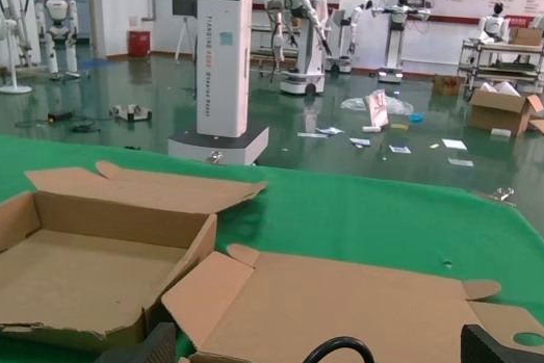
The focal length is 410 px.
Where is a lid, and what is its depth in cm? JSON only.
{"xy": [154, 190], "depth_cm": 63.2}
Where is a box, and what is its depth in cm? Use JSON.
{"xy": [67, 265], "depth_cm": 45.8}
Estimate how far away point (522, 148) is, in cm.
392.3
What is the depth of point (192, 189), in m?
0.66
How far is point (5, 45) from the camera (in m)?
5.25
